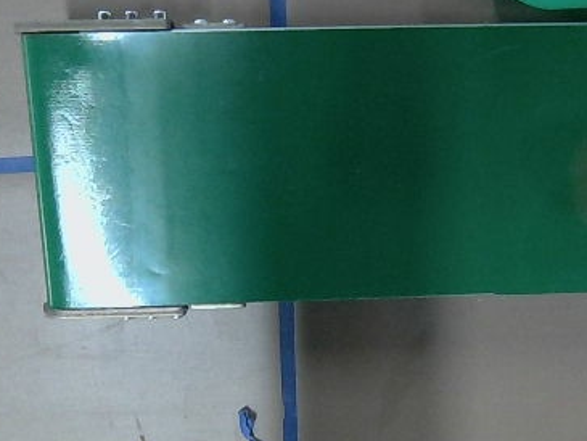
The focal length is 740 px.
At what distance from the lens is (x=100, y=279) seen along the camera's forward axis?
16.24 inches

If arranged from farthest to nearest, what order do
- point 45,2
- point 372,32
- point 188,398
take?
1. point 188,398
2. point 45,2
3. point 372,32

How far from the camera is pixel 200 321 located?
495 mm

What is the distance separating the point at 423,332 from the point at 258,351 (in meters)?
0.114

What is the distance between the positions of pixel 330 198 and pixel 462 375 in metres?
0.185

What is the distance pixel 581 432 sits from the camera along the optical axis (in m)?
0.526

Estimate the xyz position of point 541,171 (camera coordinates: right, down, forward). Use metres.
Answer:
(0.138, -0.027, 0.416)

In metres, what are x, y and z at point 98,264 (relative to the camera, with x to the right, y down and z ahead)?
(-0.108, 0.025, 0.411)

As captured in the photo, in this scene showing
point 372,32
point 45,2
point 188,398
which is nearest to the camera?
point 372,32

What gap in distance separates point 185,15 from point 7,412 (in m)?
0.289

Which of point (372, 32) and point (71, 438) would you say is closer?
point (372, 32)

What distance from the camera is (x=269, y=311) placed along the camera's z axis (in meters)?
0.497

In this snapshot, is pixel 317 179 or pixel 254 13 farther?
pixel 254 13

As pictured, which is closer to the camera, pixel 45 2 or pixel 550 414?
pixel 45 2

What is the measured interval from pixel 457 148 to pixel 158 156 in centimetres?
16.3

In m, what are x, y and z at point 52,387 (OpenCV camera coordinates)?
(-0.163, 0.113, 0.498)

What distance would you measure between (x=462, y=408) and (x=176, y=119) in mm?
285

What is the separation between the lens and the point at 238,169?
406mm

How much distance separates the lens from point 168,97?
0.398 m

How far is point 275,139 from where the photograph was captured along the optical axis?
0.404 metres

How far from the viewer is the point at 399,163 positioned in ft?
1.344

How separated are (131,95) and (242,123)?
0.197ft

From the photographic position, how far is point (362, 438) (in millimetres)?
518
